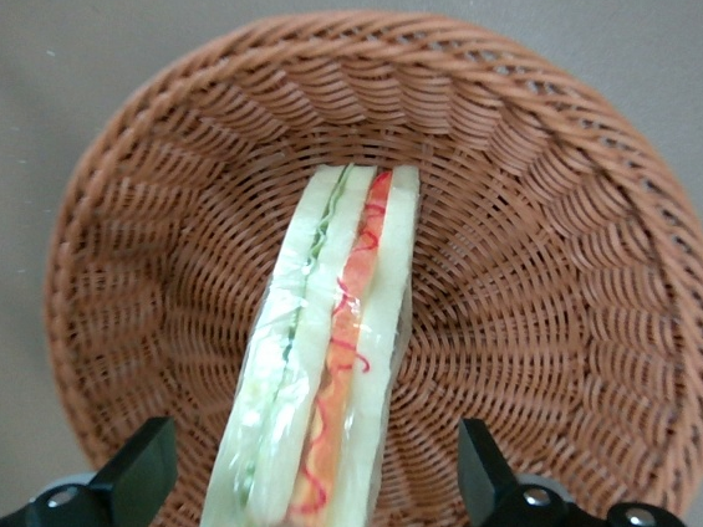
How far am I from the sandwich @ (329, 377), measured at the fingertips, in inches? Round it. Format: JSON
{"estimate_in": 1}

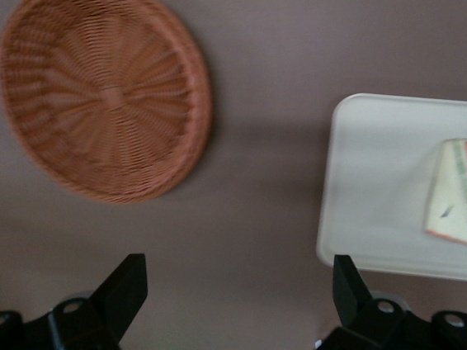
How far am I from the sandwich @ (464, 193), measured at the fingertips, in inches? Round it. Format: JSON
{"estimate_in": 15}

